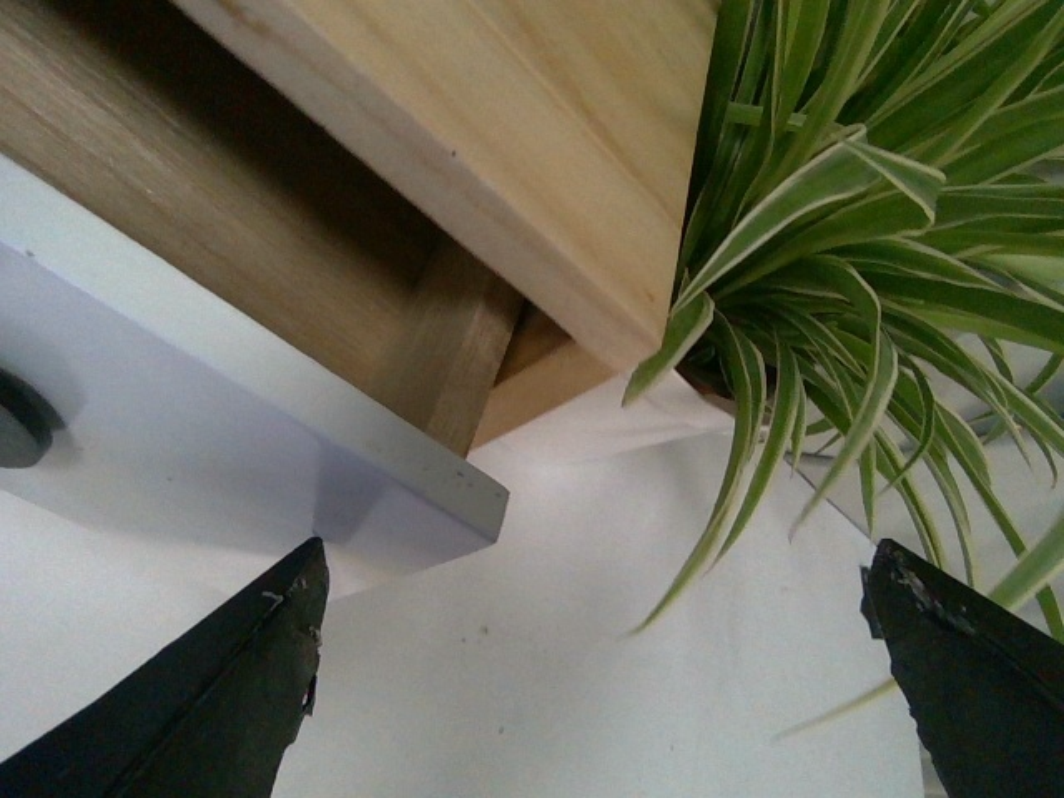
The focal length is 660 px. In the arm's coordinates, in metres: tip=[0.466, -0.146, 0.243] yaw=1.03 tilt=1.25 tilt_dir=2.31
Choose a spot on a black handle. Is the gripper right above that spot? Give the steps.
Black handle: at (22, 416)
Going straight down, the gripper lands at: (168, 719)
Gap right in the picture ≈ -0.072 m
Gap up in the picture ≈ 0.014 m
Picture right, in the arm's axes = (cos(yaw), sin(yaw)) = (cos(1.03), sin(1.03)) = (0.515, 0.857)
Picture up, in the arm's axes = (-sin(yaw), cos(yaw)) = (-0.857, 0.515)
Move = gap right × picture right + gap up × picture up = -0.072 × (0.515, 0.857) + 0.014 × (-0.857, 0.515) = (-0.049, -0.054) m
Goal = tip + move = (0.466, -0.146) + (-0.049, -0.054) = (0.417, -0.200) m
Length of the move = √((-0.049)² + (-0.054)²) = 0.073 m
Lined up (within 0.02 m)? 0.073 ≥ 0.02, so no
